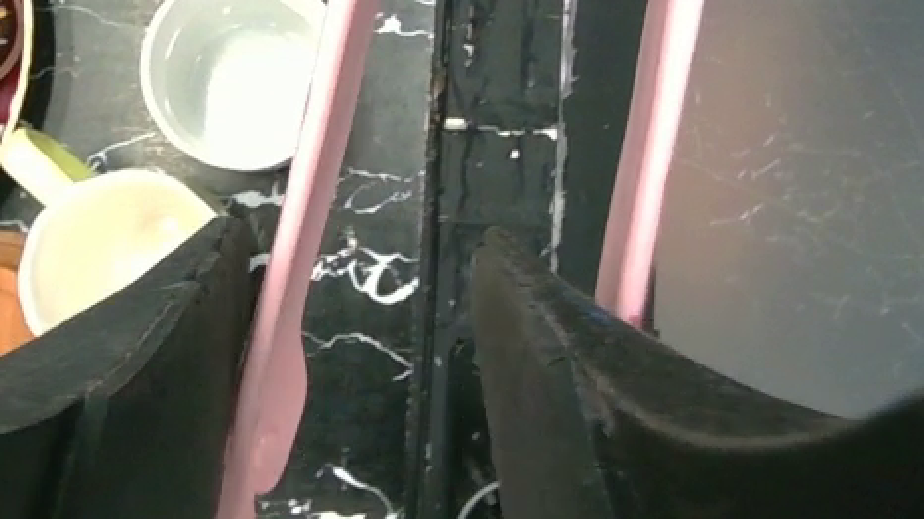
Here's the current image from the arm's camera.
Prompt: How far off are the gripper fingertips from the white mug at (229, 42)? A rough figure will do. Reply in plain English.
Response: Close to 24 centimetres.

